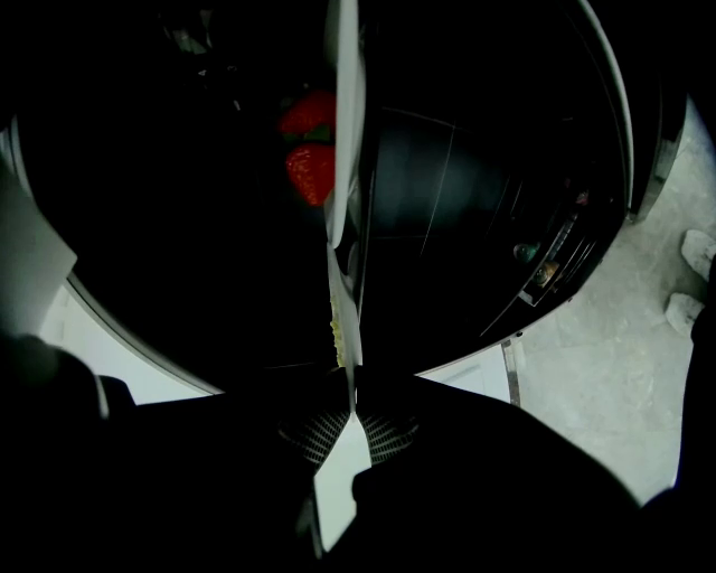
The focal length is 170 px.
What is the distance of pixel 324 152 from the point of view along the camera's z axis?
0.07 meters

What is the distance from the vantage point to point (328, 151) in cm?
7.7

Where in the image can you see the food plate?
(345, 169)

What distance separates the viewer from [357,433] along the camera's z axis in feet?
1.61
